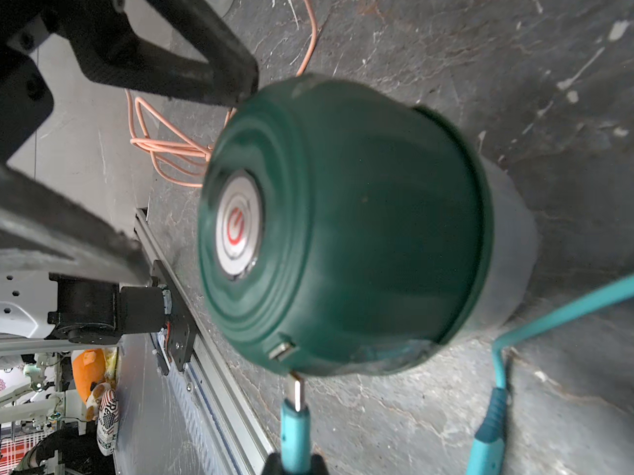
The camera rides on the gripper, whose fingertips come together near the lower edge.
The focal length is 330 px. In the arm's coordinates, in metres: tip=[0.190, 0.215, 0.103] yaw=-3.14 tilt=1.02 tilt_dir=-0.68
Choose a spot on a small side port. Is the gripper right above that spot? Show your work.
Small side port: at (282, 351)
Going straight down, the gripper lands at: (462, 411)
Offset right in the image ≈ 0.012 m (measured parallel to the ground, though from here the point appears left of the landing spot)
Offset up in the image ≈ 0.033 m
Image right, in the arm's axes = (cos(yaw), sin(yaw)) = (cos(-3.14), sin(-3.14)) = (-1.000, -0.002)
Image up, in the arm's axes = (-sin(yaw), cos(yaw)) = (0.002, -1.000)
Move = offset right · image right + offset up · image up = 0.012 · (-1.000, -0.002) + 0.033 · (0.002, -1.000) = (-0.012, -0.033) m
Target = tip + move = (0.190, 0.215) + (-0.012, -0.033) = (0.178, 0.182) m
Length of the move = √((-0.012)² + (-0.033)²) = 0.035 m
Lined up (within 0.02 m)? 0.035 ≥ 0.02, so no
